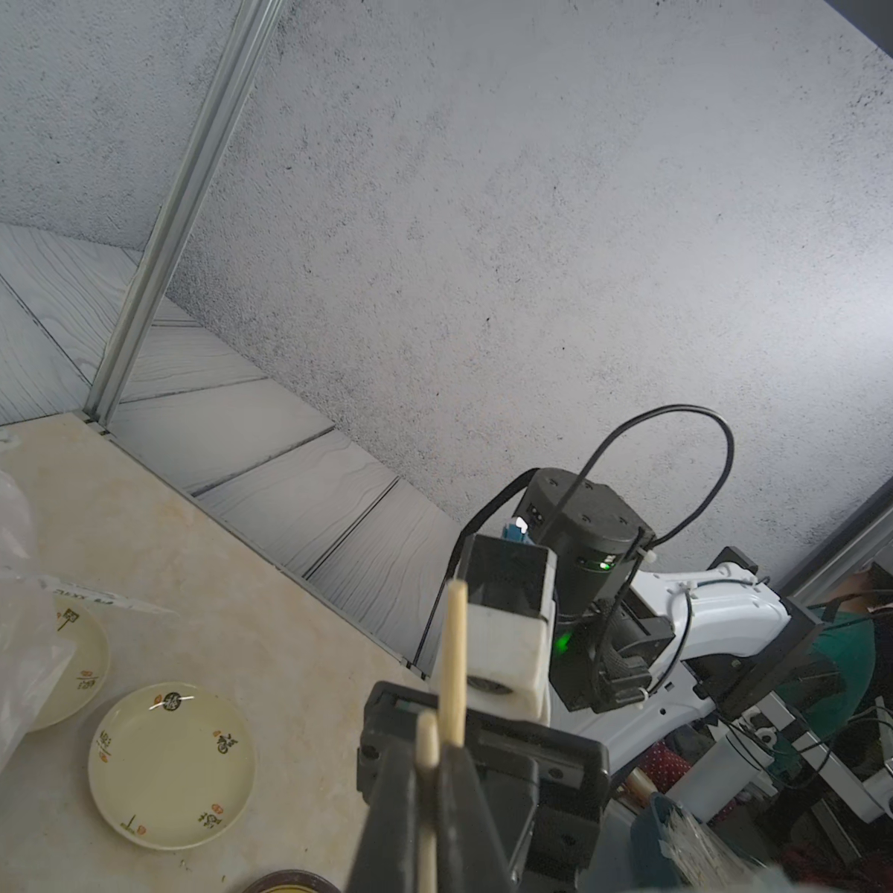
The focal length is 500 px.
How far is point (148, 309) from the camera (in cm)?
74.0
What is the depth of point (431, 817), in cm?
8.0
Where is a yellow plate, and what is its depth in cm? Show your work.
Position in the image: (173, 749)
Endpoints: (88, 766), (255, 766)
Span in pixels = 255 - 88 = 167 px
Real span ~ 14.9 cm
Distance = focal length * real span / span in pixels = 500 * 14.9 / 167 = 44.6 cm
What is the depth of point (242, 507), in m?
0.838
